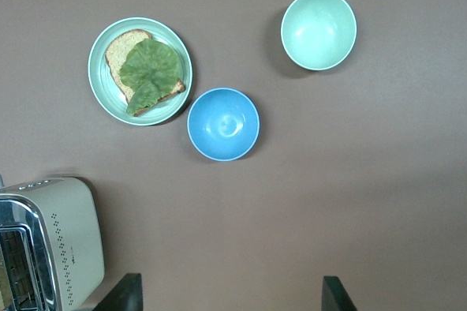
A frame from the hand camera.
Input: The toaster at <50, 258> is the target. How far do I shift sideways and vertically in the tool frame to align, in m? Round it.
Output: left: 0.31 metres / down: 0.09 metres
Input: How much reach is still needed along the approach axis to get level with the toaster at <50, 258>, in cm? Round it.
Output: 31 centimetres
